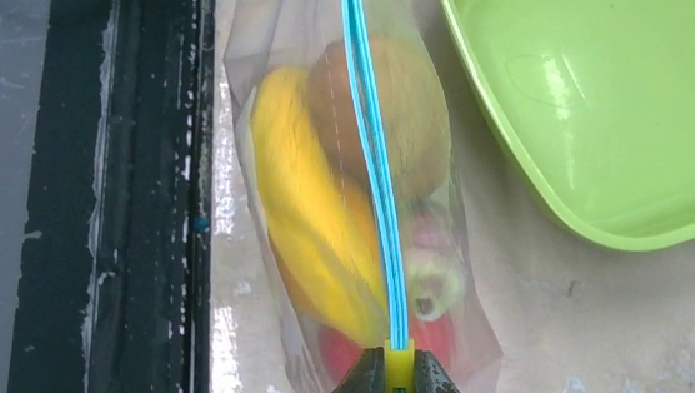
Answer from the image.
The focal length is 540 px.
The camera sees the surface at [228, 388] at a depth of 14.6 in.
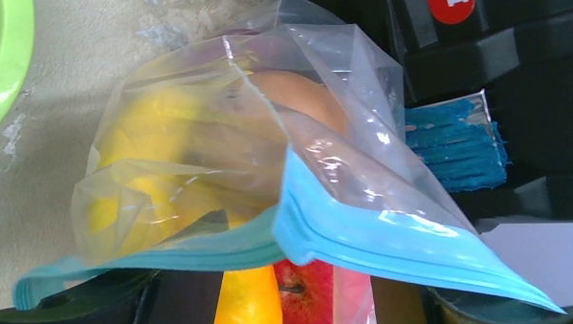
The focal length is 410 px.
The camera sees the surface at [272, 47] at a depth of 7.8 in.
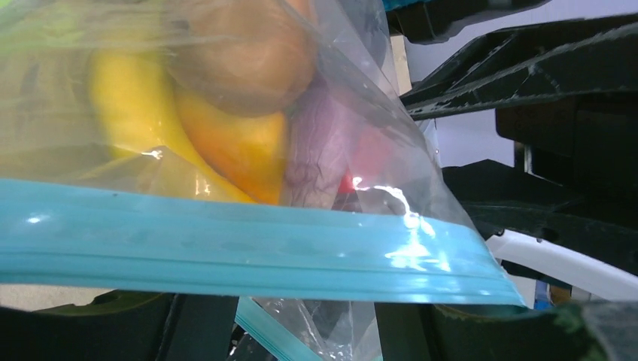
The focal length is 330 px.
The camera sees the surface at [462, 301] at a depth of 2.8 in.
